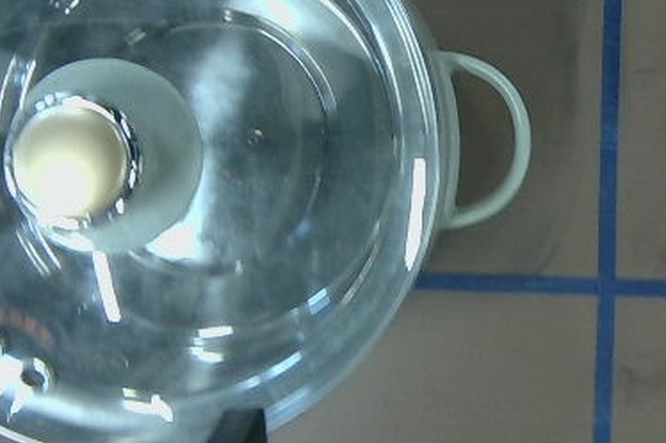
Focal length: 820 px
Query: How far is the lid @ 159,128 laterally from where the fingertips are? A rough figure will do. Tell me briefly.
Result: Roughly 11 cm to the left.
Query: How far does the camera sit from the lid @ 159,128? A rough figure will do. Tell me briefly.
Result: Close to 28 cm.
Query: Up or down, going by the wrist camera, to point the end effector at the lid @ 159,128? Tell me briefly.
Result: Up, toward the lid @ 159,128.
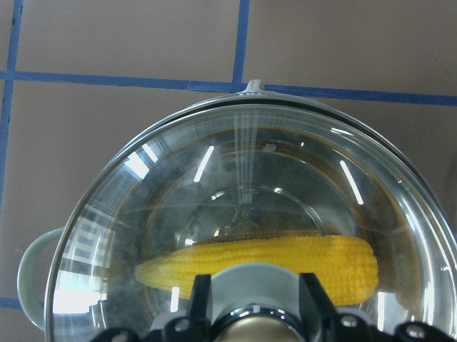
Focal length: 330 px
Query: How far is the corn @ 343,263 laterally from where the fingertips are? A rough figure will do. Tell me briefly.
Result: Roughly 7 cm to the right.
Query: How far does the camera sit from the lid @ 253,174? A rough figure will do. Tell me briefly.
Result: Close to 27 cm.
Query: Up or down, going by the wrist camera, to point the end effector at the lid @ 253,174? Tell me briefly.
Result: Up, toward the lid @ 253,174.
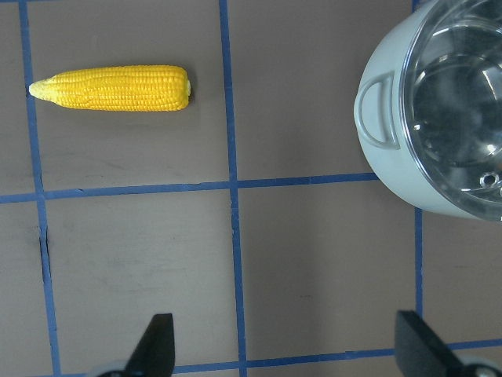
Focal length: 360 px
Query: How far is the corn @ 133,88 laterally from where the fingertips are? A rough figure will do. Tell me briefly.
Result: Roughly 15 cm to the left.
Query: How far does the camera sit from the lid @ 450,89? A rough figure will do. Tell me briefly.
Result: Close to 43 cm.
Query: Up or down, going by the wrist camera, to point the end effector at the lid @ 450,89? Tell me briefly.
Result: Up, toward the lid @ 450,89.
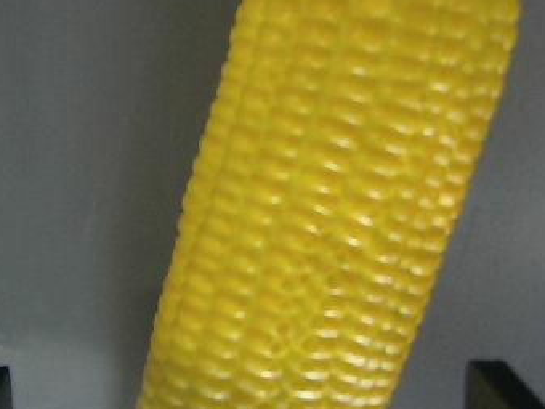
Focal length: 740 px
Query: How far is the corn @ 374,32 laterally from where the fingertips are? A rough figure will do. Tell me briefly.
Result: Roughly 2 cm to the right.
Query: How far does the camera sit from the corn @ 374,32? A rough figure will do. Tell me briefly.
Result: Close to 12 cm.
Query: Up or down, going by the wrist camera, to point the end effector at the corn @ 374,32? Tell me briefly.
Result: Up, toward the corn @ 374,32.
